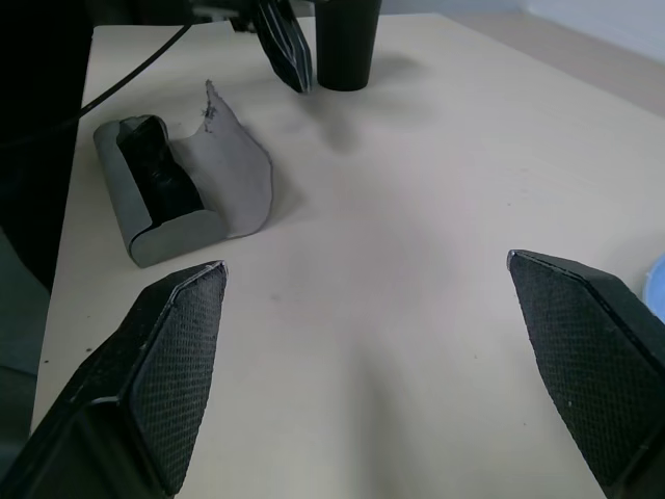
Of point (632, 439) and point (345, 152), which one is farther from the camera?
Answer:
Point (345, 152)
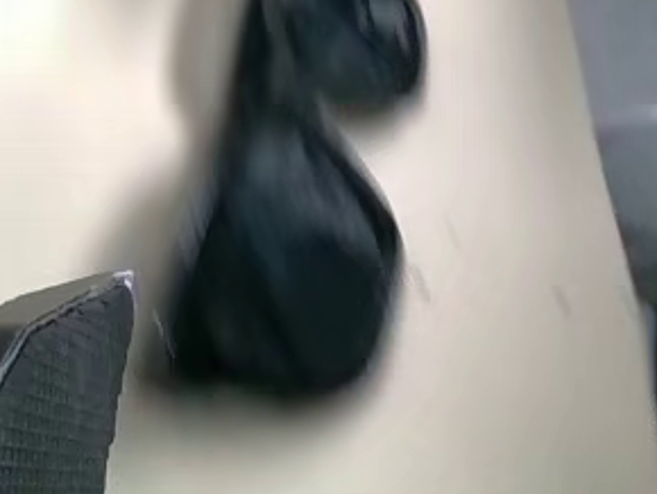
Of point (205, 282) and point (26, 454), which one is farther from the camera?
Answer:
Point (205, 282)
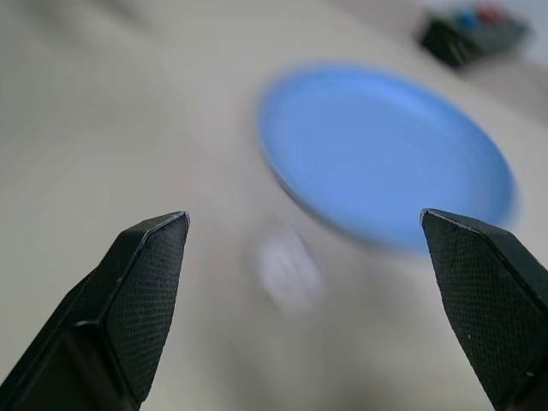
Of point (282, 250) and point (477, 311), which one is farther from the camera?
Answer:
Point (282, 250)
